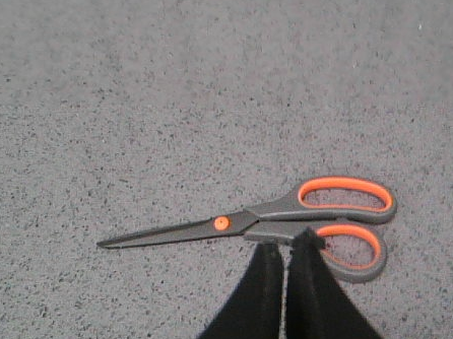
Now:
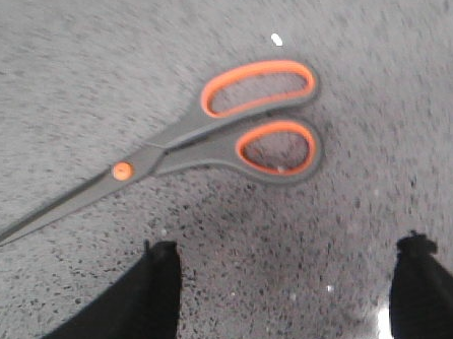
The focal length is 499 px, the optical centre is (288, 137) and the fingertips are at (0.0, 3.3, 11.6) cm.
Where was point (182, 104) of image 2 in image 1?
[281, 192]
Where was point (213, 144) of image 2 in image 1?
[297, 226]
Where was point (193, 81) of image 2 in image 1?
[294, 179]
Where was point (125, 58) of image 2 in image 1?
[250, 148]
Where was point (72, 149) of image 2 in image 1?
[189, 198]
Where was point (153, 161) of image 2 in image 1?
[246, 224]
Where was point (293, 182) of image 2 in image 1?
[353, 278]
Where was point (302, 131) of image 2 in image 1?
[372, 241]
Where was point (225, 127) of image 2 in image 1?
[310, 217]
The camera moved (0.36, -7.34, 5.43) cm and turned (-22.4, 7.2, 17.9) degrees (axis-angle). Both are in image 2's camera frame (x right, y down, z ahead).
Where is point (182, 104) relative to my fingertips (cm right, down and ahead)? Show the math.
Match in image 1: (281, 192)
Lens distortion: small
With the camera's turn undone = (281, 192) rotated by (22.4, -7.2, -17.9) degrees = (203, 5)
Shift in y = 5 - 104 = -99 px
Pixels from centre = 5 - 137 = -132 px
Depth = (focal length * move down - pixels from centre * move ahead) / shift = (499 * (-7.34) - (-132) * 5.43) / (-99) = (-3662.66 - (-716.76)) / (-99) = -2945.9 / (-99) = 29.8 cm
Right of the camera = (x - centre x) * depth / focal length = (182 - 288) * 29.8 / 499 = -6.3 cm
Down from the camera = (y - centre y) * depth / focal length = (104 - 137) * 29.8 / 499 = -2.0 cm
Offset = (right, down, depth) - fingertips = (-6.3, -2.0, 29.8) - (0.0, 3.3, 11.6) = (-6.3, -5.3, 18.2) cm
If I closed now, would that point be between the fingertips? no
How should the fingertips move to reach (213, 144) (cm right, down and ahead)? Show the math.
Match in image 1: (297, 226)
Lens distortion: small
With the camera's turn undone = (297, 226) rotated by (22.4, -7.2, -17.9) degrees = (231, 34)
Shift in y = 34 - 144 = -110 px
Pixels from centre = 34 - 137 = -103 px
Depth = (focal length * move down - pixels from centre * move ahead) / shift = (499 * (-7.34) - (-103) * 5.43) / (-110) = (-3662.66 - (-559.29)) / (-110) = -3103.37 / (-110) = 28.2 cm
Right of the camera = (x - centre x) * depth / focal length = (213 - 288) * 28.2 / 499 = -4.2 cm
Down from the camera = (y - centre y) * depth / focal length = (144 - 137) * 28.2 / 499 = 0.4 cm
Offset = (right, down, depth) - fingertips = (-4.2, 0.4, 28.2) - (0.0, 3.3, 11.6) = (-4.2, -2.9, 16.6) cm
If I closed now, would that point be between the fingertips? no
